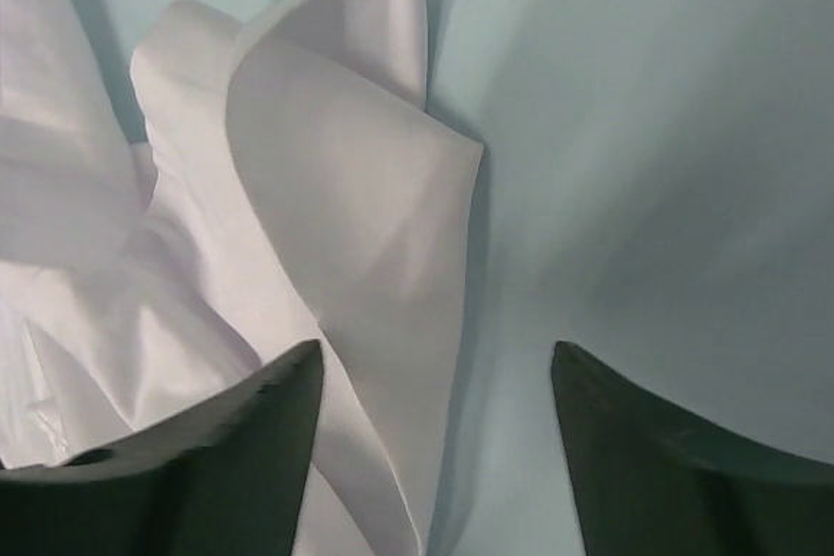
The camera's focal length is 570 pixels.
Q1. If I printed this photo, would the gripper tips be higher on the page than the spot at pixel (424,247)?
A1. No

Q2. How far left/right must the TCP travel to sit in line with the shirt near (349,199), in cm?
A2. Left by 2.4 centimetres

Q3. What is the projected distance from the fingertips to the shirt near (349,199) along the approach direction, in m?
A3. About 0.036 metres

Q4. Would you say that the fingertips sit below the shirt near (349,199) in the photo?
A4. Yes

